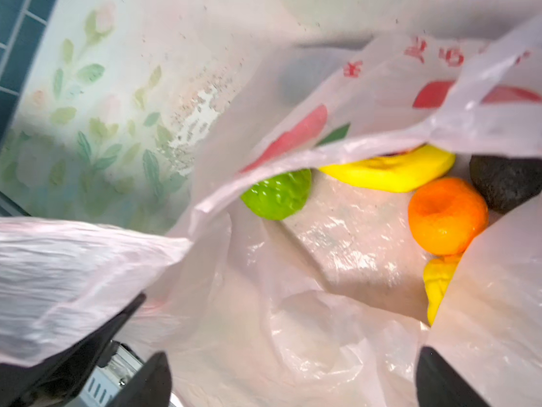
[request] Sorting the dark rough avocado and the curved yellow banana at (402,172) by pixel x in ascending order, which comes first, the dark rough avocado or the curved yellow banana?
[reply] the curved yellow banana
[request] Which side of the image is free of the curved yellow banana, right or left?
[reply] left
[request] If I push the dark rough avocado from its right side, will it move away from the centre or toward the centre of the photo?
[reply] toward the centre
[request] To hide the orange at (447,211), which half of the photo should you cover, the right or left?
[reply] right
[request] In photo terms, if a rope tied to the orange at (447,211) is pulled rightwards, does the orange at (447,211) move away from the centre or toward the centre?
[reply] away from the centre
